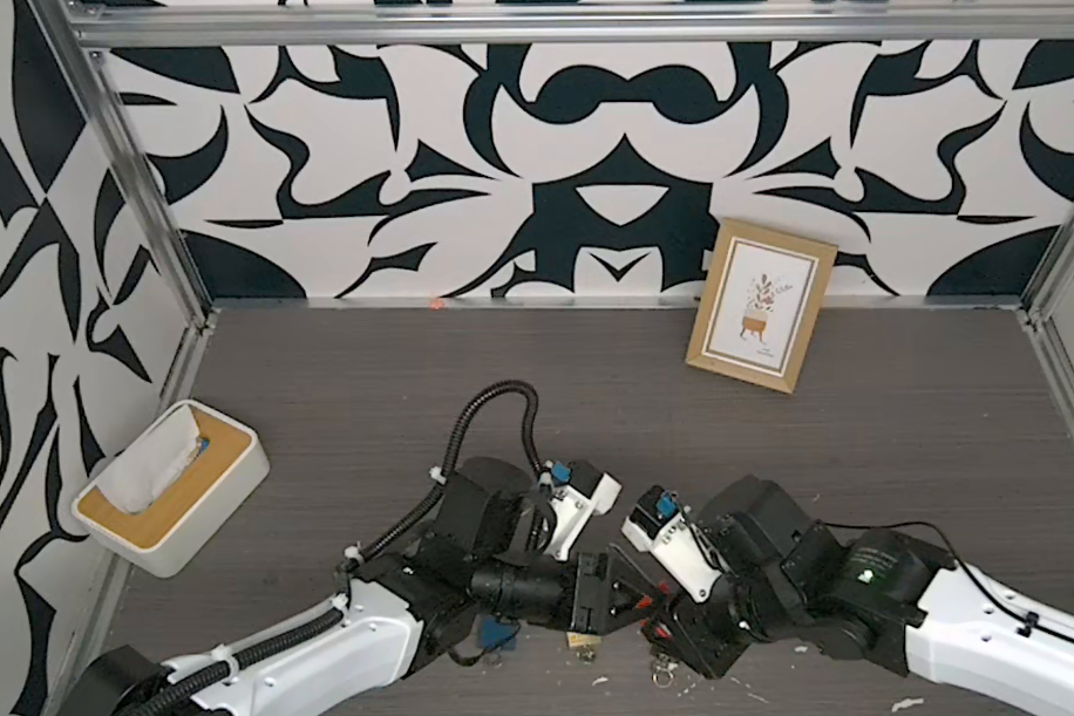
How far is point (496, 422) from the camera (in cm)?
67.3
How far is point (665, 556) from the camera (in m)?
0.717
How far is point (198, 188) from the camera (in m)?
1.137
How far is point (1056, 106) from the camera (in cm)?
105.0
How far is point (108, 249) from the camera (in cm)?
106.4
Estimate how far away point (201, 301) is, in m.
1.263
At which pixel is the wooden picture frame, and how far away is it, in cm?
(763, 301), 111.6 cm
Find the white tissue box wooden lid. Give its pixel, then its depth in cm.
(149, 506), 97.2 cm
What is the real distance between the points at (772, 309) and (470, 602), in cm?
61.2
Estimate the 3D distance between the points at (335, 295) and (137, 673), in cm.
87.8
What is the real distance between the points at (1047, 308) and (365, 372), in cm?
96.3
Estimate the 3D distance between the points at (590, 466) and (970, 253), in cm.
73.5
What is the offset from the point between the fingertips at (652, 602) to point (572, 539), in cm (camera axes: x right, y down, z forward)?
-7.1, -6.4, -4.7
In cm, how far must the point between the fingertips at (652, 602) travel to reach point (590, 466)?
13.5
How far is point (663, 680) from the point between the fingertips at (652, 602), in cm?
14.5
